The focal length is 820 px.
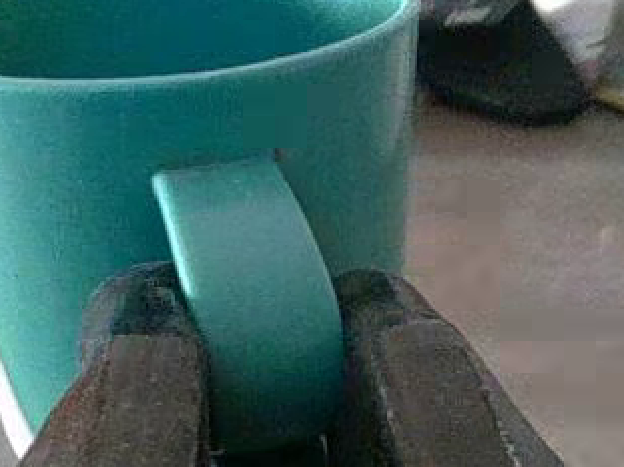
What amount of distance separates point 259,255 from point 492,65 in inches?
16.08

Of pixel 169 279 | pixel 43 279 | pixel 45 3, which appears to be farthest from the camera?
pixel 45 3

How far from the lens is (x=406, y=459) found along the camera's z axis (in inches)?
2.51

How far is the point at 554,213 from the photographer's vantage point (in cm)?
36.7

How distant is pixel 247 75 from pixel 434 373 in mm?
44

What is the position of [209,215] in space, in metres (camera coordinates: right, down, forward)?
(-0.011, -0.002, 0.090)

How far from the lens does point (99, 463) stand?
6.1 centimetres

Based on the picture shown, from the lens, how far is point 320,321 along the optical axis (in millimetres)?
80

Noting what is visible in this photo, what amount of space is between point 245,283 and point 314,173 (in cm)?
3.1

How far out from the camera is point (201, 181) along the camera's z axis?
95 mm

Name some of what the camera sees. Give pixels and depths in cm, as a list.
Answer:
- teal mug (185,195): 9.3 cm

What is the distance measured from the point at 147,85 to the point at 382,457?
0.170ft

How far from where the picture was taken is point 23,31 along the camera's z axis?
0.521 feet

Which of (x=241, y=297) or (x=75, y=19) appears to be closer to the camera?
(x=241, y=297)

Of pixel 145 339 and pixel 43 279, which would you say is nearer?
pixel 145 339

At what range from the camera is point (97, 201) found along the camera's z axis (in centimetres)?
10.1

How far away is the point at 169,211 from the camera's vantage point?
9.1 centimetres

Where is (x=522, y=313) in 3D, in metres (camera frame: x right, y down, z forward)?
(0.073, 0.028, 0.291)
